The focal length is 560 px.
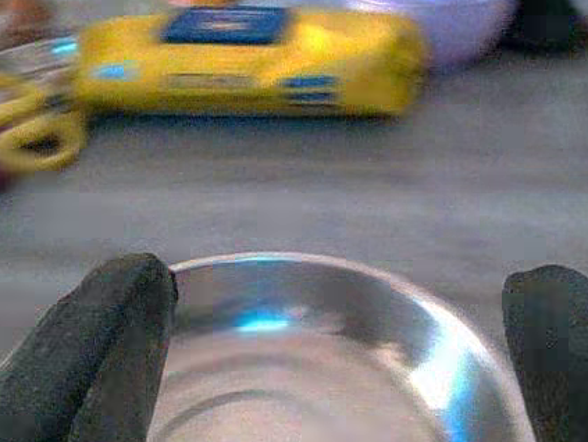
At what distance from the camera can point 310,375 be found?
173mm

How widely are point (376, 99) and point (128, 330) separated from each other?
287 millimetres

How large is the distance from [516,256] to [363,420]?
0.094 meters

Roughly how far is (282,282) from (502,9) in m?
0.335

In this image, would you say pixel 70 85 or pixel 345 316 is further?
pixel 70 85

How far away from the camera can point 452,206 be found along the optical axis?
24.8cm

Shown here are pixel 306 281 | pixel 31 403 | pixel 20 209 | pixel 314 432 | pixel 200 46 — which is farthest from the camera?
pixel 200 46

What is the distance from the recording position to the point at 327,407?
0.163m

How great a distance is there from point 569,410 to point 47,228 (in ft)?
0.811

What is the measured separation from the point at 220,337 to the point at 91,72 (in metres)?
0.252

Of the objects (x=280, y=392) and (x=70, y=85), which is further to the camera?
(x=70, y=85)

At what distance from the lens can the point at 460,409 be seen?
15.7 cm

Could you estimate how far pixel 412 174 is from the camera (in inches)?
10.91

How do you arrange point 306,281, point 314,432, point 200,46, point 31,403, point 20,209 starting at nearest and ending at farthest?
1. point 31,403
2. point 314,432
3. point 306,281
4. point 20,209
5. point 200,46

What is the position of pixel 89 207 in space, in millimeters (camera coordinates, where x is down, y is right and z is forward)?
(-6, -101, 279)

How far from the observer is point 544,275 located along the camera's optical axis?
0.091 m

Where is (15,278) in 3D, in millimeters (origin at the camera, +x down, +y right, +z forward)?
(24, -115, 233)

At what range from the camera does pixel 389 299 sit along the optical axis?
19.1 cm

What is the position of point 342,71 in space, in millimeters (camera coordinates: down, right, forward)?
(-87, 29, 333)

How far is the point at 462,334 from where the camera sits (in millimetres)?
169

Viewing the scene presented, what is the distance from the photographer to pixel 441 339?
17.3 centimetres

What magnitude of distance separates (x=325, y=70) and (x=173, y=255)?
160mm

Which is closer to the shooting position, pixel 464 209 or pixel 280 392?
pixel 280 392
